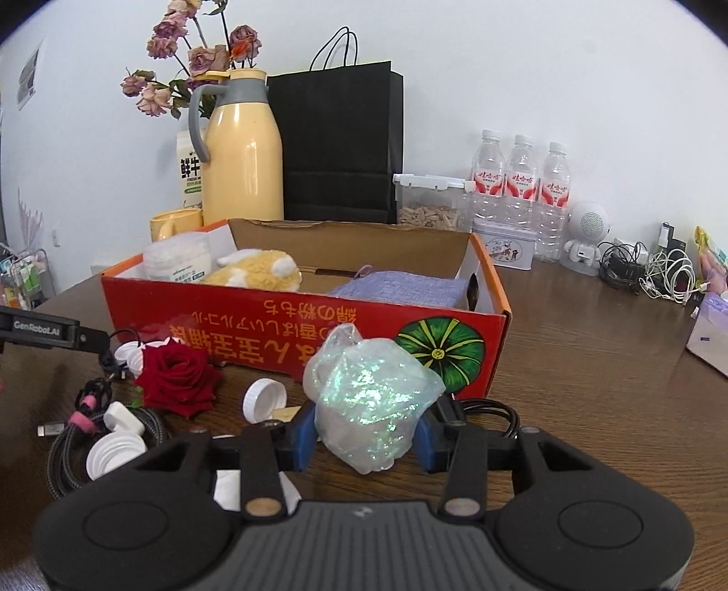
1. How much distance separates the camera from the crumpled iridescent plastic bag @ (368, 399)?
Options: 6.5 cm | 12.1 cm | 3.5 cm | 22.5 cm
12.1 cm
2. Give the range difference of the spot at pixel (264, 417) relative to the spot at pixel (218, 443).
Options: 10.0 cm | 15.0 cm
10.0 cm
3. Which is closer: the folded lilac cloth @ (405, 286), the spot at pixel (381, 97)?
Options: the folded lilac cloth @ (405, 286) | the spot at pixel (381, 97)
the folded lilac cloth @ (405, 286)
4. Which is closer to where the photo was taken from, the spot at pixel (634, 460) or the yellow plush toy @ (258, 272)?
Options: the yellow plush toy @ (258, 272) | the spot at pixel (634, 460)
the spot at pixel (634, 460)
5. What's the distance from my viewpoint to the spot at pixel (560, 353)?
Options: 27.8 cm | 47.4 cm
27.8 cm
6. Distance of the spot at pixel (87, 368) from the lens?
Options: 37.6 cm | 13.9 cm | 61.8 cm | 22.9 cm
22.9 cm
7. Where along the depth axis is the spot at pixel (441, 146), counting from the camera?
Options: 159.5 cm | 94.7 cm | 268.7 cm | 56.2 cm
56.2 cm
